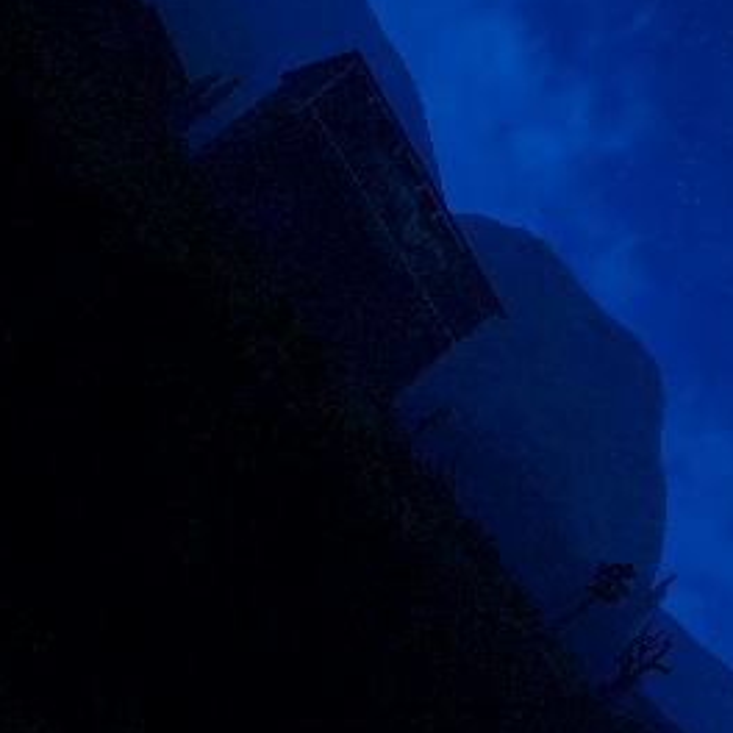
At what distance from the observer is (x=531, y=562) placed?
46.0m

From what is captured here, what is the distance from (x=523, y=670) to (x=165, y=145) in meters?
14.0

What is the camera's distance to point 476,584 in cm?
1861

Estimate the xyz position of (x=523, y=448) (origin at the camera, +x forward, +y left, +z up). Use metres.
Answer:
(60.63, -10.62, -5.90)

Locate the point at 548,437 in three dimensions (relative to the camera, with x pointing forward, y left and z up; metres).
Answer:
(62.24, -12.59, -5.29)

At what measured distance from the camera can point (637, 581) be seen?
2819 inches

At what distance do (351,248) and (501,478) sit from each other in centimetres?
2198

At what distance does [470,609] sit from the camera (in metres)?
17.2

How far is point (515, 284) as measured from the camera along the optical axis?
7354 cm

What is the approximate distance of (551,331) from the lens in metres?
71.0

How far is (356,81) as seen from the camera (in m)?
30.6

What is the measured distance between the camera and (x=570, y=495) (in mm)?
59412

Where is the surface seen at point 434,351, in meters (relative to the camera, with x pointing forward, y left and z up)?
(33.49, -2.50, 0.33)

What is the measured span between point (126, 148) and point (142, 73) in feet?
27.3

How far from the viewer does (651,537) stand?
73.3m
